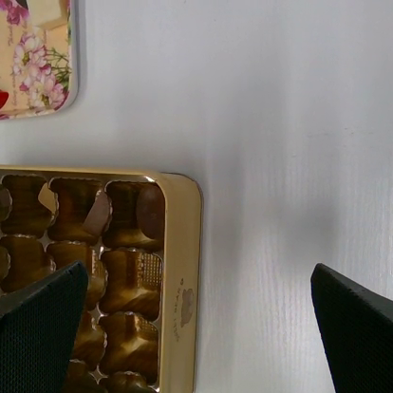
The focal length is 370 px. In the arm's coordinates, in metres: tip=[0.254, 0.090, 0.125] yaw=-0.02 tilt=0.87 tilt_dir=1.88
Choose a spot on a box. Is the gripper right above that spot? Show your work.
Box: pixel (181, 284)
Going straight down, the gripper lands at: (259, 244)
Offset right in the picture ≈ -0.043 m
Offset up in the picture ≈ -0.025 m
Picture right, in the arm's axes = (cos(yaw), sin(yaw)) = (cos(-0.02), sin(-0.02)) = (1.000, -0.020)
Picture up, in the arm's axes = (-sin(yaw), cos(yaw)) = (0.020, 1.000)
Move = offset right * picture right + offset up * picture up = -0.043 * (1.000, -0.020) + (-0.025) * (0.020, 1.000) = (-0.043, -0.024) m
Target = tip + move = (0.254, 0.090) + (-0.043, -0.024) = (0.211, 0.066) m
Length of the move = sqrt((-0.043)^2 + (-0.024)^2) = 0.049 m
Lined up (within 0.02 m)? 0.049 >= 0.02, so no
